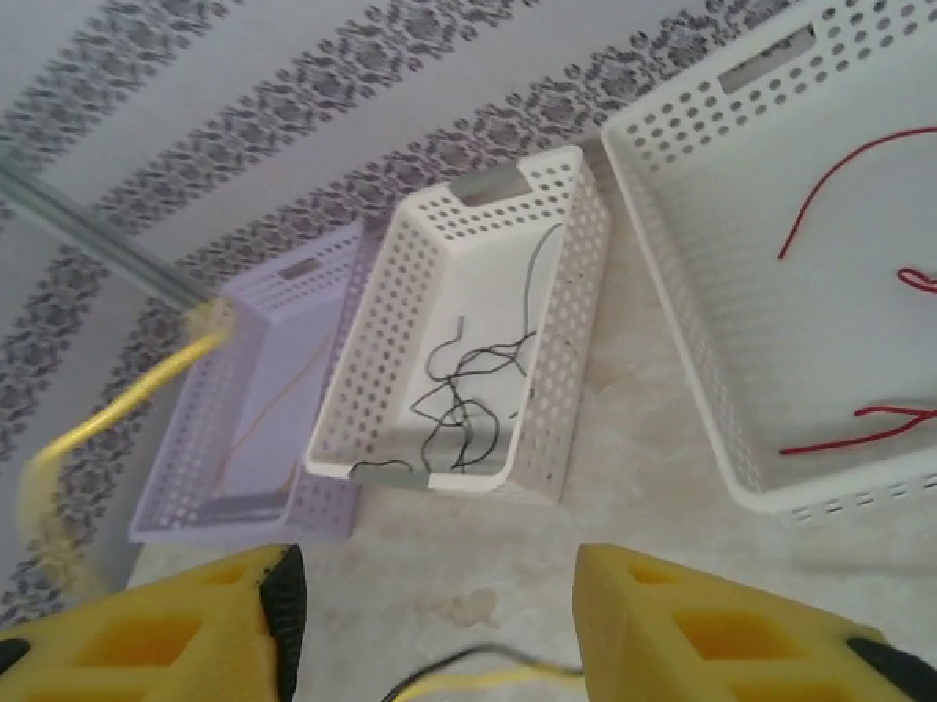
measured fingertip distance to the white basket at x=791, y=343 (cm): 38.5
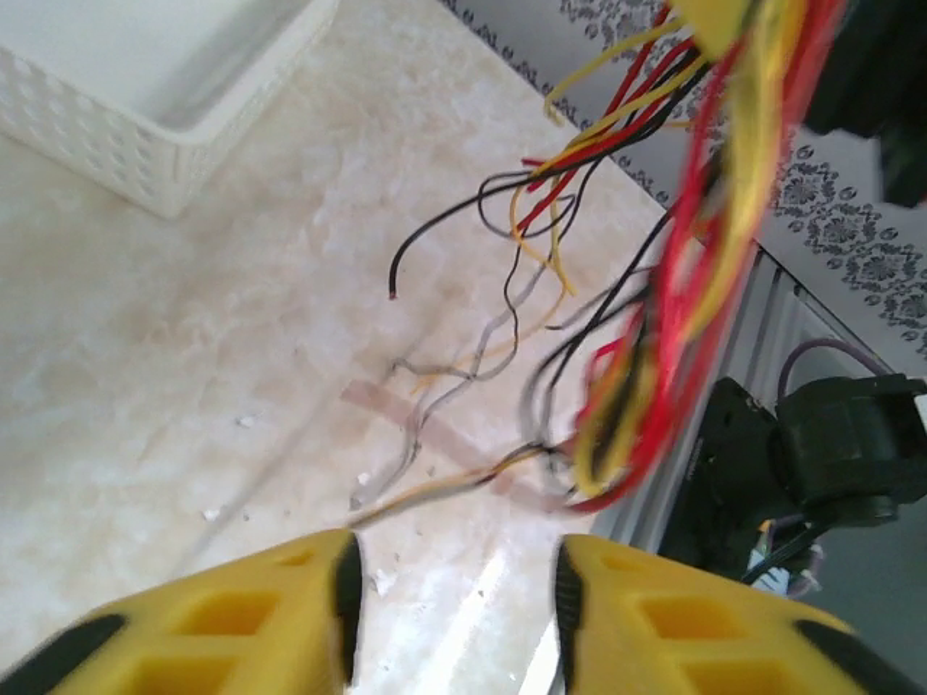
measured fingertip distance to the white basket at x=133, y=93 (cm): 39.0
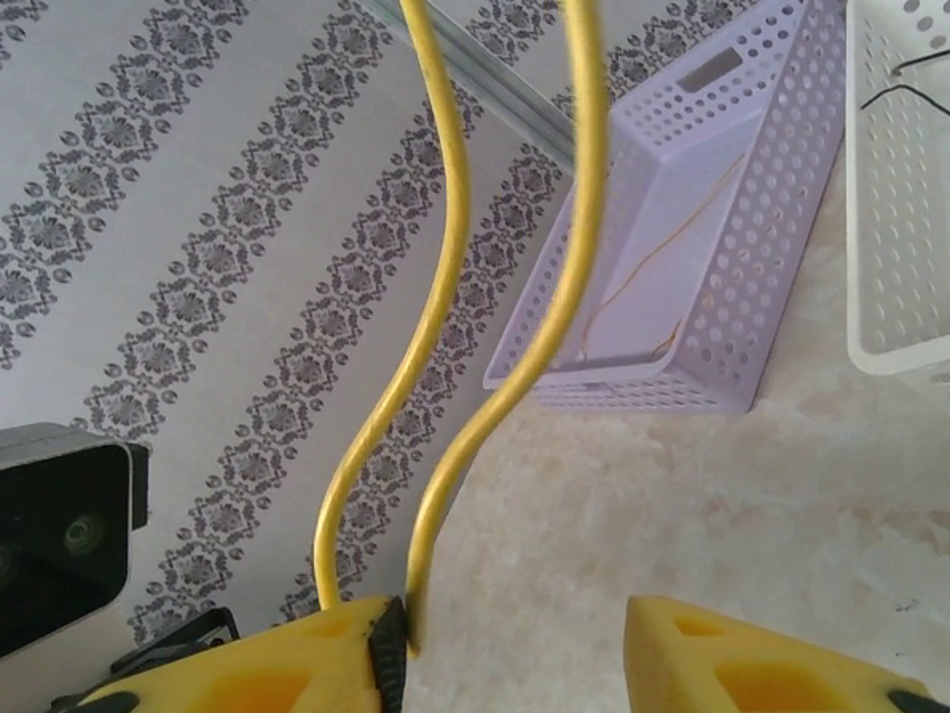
measured fingertip distance to the white basket at x=933, y=254 (cm): 33.9
